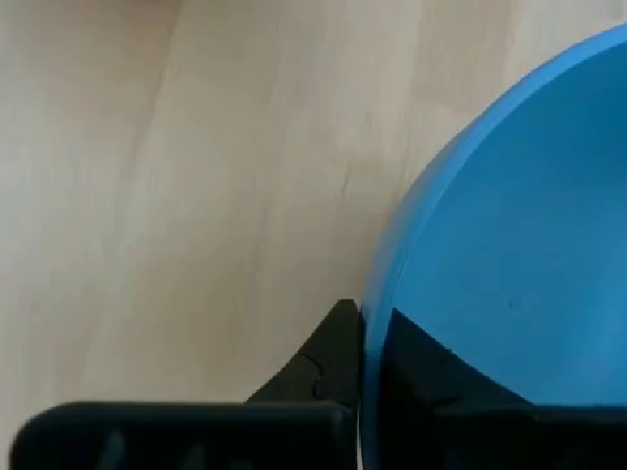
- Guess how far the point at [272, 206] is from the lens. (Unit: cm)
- around 15.7 cm
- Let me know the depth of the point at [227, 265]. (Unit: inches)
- around 5.9 in
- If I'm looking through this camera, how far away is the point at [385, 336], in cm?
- around 7.8 cm
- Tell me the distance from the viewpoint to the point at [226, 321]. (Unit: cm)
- around 15.0 cm
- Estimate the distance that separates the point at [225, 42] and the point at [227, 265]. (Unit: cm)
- around 8.1 cm
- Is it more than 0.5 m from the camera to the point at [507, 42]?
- no
